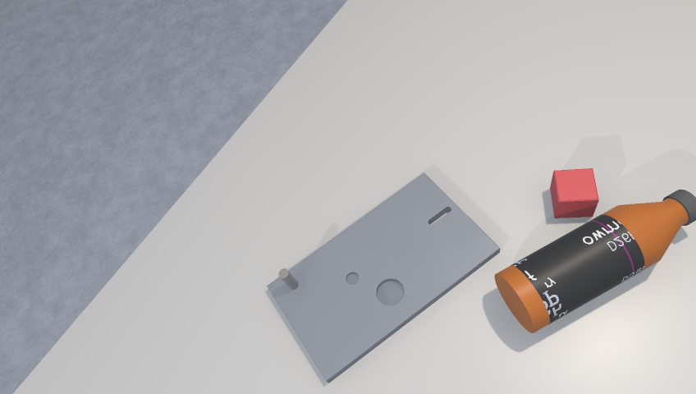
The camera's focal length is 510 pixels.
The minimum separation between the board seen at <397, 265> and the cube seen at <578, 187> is 65 millimeters.
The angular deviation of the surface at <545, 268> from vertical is 81°.
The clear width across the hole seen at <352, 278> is 13 millimeters.
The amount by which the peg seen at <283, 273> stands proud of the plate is 32 millimeters.
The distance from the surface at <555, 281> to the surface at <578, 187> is 109 millimeters.
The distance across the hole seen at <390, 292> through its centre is 28 millimeters.
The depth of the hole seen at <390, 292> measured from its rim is 6 millimeters.
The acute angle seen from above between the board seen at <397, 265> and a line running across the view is 34°.
